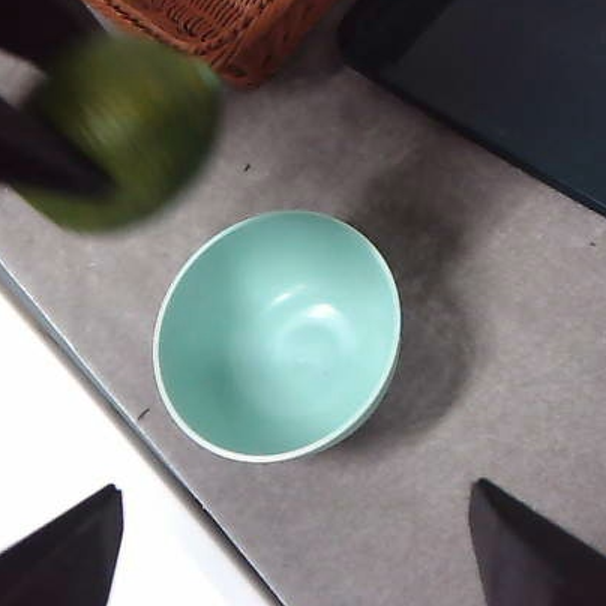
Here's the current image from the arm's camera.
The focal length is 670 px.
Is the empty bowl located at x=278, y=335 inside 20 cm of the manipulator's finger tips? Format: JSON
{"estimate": false}

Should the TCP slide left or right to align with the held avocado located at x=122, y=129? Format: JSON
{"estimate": "left"}

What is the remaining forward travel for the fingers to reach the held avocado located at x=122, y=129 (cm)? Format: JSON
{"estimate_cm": 6.2}

